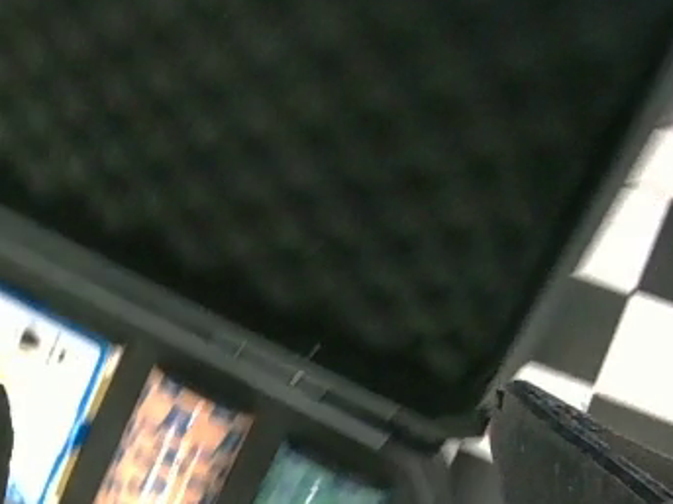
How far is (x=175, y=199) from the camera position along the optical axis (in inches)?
11.08

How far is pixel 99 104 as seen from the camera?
0.274m

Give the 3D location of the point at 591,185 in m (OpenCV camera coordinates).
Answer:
(0.063, -0.016, 0.218)

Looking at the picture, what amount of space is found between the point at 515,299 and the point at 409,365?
46 millimetres

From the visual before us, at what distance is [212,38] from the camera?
239 mm

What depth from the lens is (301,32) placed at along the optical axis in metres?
0.225

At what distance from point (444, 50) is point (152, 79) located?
0.094 metres

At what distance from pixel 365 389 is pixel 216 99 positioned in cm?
10.2

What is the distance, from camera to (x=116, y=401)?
290 mm

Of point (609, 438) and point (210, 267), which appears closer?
point (609, 438)

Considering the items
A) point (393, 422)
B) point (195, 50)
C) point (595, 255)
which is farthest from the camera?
point (595, 255)

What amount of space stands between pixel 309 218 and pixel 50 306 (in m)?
0.103

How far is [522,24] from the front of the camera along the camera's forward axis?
0.203 m

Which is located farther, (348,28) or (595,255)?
(595,255)

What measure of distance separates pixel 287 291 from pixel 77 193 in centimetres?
8.4

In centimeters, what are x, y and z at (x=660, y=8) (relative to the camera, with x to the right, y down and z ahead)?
(6.9, -5.2, 19.3)

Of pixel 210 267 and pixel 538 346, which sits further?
pixel 538 346

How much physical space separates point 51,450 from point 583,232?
0.614ft

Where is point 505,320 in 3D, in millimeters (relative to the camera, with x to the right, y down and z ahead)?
(48, 20, 251)

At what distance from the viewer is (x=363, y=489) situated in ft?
0.855

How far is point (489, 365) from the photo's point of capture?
261mm

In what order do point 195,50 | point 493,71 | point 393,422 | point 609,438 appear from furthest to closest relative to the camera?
point 393,422 > point 195,50 > point 493,71 > point 609,438

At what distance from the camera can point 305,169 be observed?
0.831 ft
